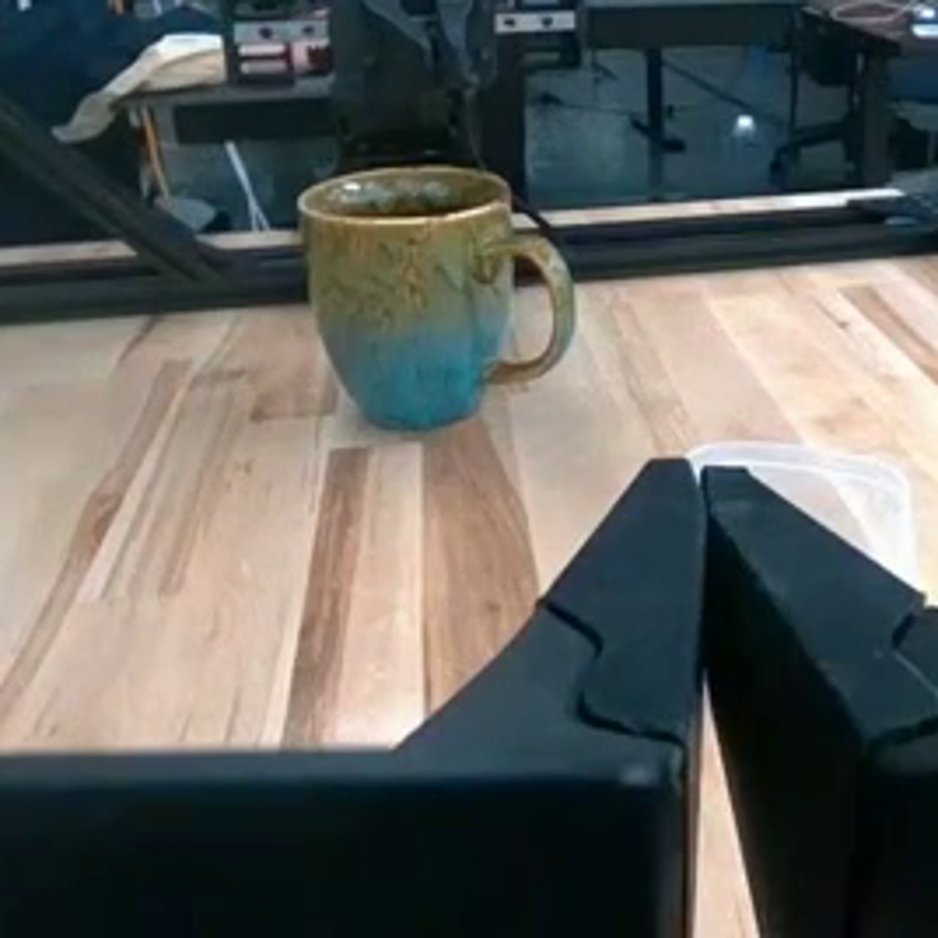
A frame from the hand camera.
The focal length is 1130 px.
**width of the brown-and-teal handled mug, in cm? A rough figure will do.**
12

**Work out how far the brown-and-teal handled mug is from the camera's viewpoint. (in cm) A rough figure will do.**
50

